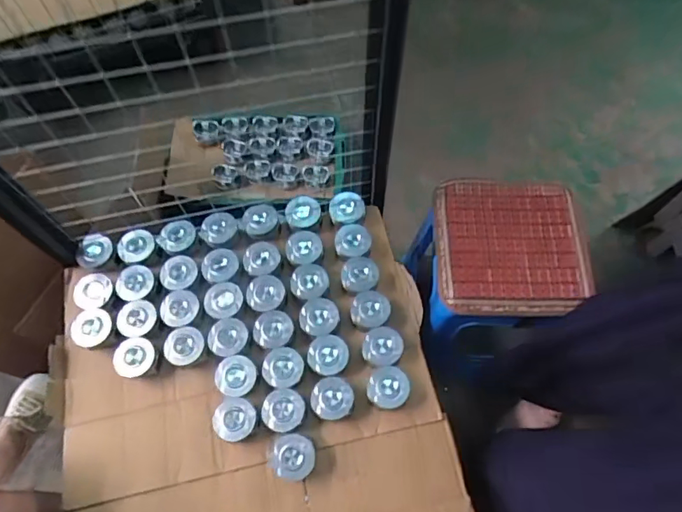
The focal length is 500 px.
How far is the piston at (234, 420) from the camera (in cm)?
91.8
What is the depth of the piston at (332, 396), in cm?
92.5
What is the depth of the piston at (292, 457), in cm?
89.2
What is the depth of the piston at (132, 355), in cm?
96.0
